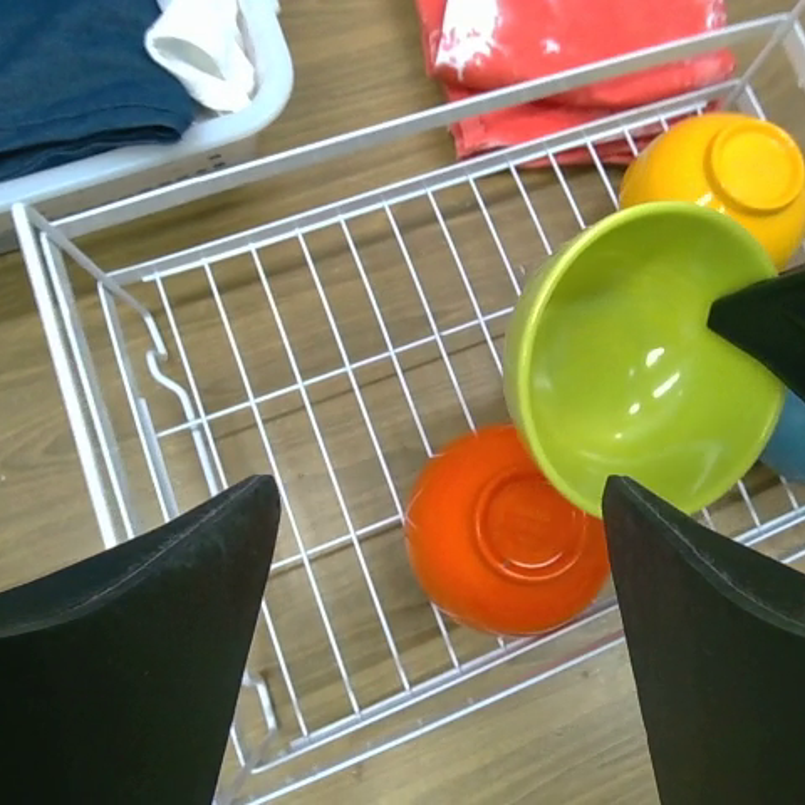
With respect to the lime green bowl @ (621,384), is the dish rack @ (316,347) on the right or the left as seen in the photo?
left

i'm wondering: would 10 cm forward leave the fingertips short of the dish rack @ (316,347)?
Yes

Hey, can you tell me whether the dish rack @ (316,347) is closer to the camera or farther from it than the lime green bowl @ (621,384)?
farther

